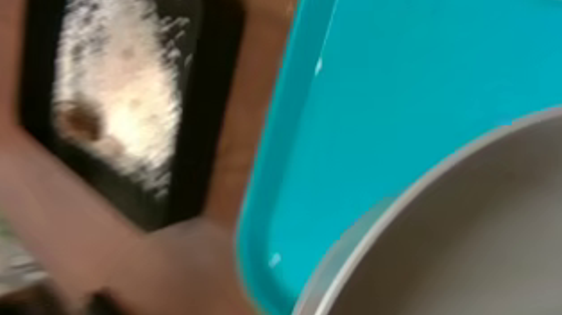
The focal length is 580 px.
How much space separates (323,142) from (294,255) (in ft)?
0.247

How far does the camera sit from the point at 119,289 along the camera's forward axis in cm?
53.0

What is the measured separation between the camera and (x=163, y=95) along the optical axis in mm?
463

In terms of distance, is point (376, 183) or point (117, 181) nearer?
point (376, 183)

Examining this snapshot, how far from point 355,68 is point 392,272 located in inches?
8.55

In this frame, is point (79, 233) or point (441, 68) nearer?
point (441, 68)

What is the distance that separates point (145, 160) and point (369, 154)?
0.226 metres

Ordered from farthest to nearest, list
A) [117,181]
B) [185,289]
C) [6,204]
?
[6,204], [117,181], [185,289]

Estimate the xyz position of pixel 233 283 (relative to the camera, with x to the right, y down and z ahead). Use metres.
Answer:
(-0.034, 0.092, 0.416)

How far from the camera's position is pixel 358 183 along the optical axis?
0.332 m

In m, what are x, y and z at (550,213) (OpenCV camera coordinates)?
(0.064, 0.013, 0.136)

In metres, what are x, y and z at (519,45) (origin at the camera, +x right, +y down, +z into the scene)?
(0.108, -0.050, 0.268)

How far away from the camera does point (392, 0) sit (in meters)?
0.316

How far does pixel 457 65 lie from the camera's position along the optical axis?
0.952 feet

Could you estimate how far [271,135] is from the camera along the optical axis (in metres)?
0.364

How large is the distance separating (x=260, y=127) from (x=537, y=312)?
10.62 inches

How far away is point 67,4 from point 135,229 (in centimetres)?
23.5

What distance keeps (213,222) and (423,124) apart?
188 mm

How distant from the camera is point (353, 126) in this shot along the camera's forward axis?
33.4 centimetres

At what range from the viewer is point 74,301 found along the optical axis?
59.6cm

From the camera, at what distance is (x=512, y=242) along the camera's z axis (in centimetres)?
13.7

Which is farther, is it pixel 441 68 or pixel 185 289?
pixel 185 289

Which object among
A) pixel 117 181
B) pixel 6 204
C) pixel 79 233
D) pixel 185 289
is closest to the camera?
pixel 185 289
